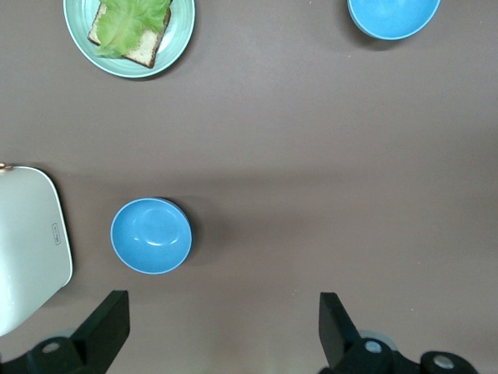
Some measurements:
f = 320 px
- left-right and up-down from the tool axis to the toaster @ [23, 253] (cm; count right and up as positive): (-31.8, -7.7)
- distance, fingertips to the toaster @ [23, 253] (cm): 44.4
